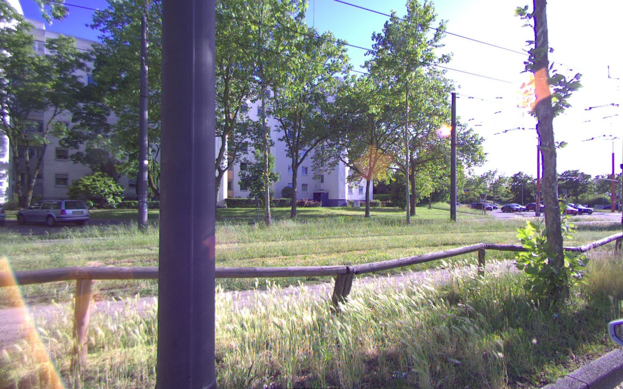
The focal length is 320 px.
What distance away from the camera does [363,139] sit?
3698 centimetres

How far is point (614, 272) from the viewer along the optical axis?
4.89 meters

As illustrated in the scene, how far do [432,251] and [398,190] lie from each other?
42983 millimetres

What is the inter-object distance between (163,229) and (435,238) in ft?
30.2

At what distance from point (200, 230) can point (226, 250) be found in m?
3.68

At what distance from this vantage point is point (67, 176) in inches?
1383

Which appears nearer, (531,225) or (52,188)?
(531,225)

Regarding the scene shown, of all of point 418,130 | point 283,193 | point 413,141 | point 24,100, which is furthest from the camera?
point 283,193

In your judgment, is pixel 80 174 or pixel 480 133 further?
pixel 80 174

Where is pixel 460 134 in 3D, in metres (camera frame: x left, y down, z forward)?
(-14.92, -6.09, 32.43)

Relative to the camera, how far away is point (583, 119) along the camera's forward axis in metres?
19.3

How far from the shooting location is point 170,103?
1842 millimetres

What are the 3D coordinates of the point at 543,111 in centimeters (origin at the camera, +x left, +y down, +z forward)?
(-310, -111, 433)

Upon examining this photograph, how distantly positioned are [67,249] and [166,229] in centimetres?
430

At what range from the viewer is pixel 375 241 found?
32.6 feet

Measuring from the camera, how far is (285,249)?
334 inches

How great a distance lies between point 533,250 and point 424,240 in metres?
6.20

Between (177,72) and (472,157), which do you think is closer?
(177,72)

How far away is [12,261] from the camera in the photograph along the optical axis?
250 inches

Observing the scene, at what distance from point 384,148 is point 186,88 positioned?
35.6 metres

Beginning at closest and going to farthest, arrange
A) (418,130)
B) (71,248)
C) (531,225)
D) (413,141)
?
(531,225) < (71,248) < (418,130) < (413,141)

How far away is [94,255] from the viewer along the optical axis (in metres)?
7.42

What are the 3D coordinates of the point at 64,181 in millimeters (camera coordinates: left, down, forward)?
(30152, -1809, 38590)
